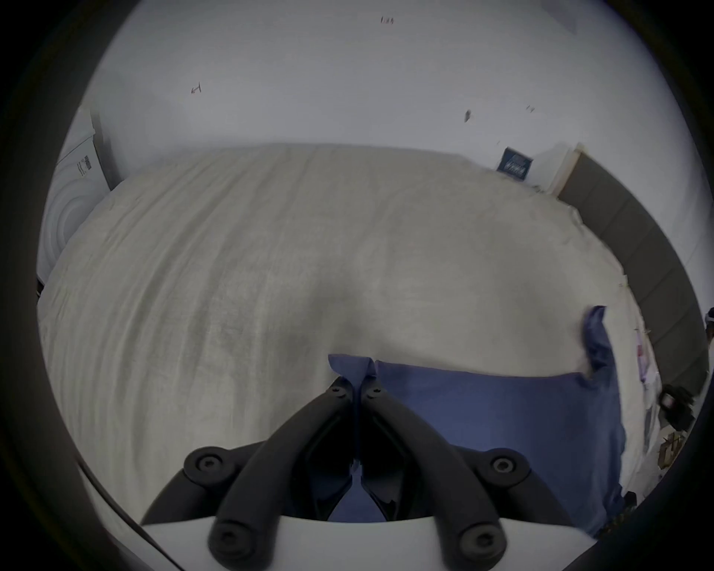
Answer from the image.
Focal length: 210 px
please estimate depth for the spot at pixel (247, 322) 0.192 metres
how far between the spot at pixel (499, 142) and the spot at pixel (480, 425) 0.947 metres
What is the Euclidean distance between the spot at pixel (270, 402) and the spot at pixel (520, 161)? 1.125 metres
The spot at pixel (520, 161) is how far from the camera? 0.633 metres
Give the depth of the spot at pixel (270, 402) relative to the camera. 0.153 metres
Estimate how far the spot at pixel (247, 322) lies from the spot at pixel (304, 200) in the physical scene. 0.229 metres
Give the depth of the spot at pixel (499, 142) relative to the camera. 0.586 metres
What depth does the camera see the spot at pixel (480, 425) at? 0.151 metres
